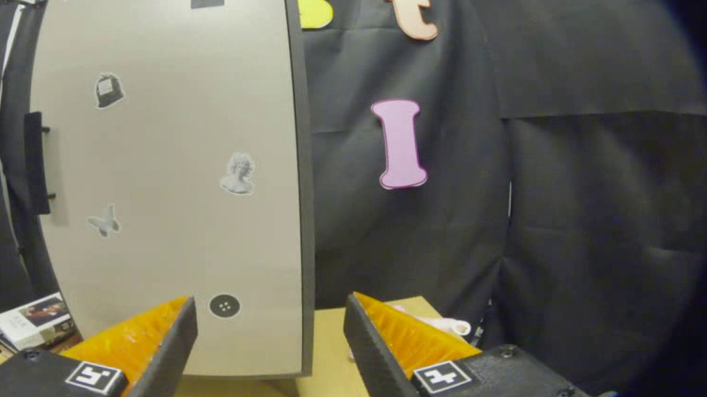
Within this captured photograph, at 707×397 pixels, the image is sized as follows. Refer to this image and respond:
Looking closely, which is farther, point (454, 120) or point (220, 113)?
point (454, 120)

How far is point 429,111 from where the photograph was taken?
0.857 m

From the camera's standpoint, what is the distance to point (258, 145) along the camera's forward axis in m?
0.218

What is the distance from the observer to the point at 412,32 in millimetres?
802

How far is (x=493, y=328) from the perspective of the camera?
1009 mm

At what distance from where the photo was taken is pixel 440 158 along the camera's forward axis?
894 mm

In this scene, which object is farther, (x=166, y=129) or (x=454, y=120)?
(x=454, y=120)

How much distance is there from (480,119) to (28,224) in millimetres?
1550

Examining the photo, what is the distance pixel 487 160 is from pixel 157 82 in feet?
3.089

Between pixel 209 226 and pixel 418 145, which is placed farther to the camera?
pixel 418 145

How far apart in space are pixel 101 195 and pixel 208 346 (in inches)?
7.72

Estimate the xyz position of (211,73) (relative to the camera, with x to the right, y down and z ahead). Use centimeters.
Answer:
(-10.4, -11.0, 19.7)

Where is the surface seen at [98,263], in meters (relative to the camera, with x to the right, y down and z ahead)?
(-0.224, 0.074, 0.198)

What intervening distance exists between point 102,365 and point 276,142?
7.90 inches

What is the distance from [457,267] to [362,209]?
16.75 inches

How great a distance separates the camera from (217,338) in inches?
9.60

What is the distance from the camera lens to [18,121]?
484mm

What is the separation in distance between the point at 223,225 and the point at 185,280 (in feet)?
0.230

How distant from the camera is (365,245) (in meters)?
0.897

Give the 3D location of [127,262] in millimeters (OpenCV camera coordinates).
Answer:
(-192, 69, 206)

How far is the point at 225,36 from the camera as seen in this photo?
193 mm
